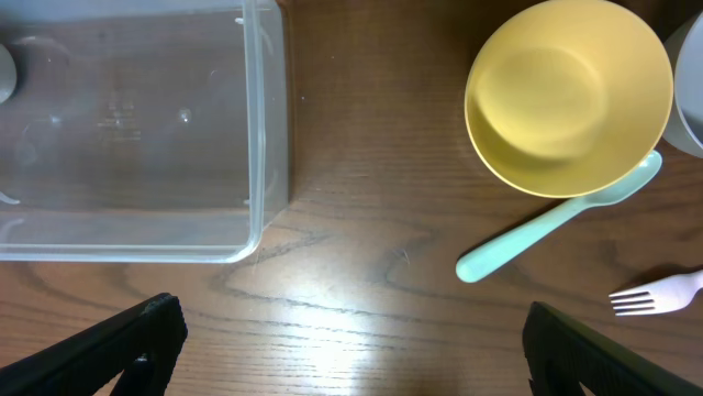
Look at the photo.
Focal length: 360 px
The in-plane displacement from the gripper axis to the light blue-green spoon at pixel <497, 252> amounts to 11.3 cm right and 8.1 cm down.
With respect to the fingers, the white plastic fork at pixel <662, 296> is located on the right.
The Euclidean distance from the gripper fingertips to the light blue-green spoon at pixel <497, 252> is 21.1 cm.
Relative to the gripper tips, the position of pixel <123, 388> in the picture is lower.
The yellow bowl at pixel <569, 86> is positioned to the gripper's right.
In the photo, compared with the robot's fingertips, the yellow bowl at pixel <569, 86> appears higher.
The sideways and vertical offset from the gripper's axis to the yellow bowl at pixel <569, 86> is 15.8 cm right and 3.8 cm up.
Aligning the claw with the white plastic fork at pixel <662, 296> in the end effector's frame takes 22.9 cm right and 10.3 cm down.
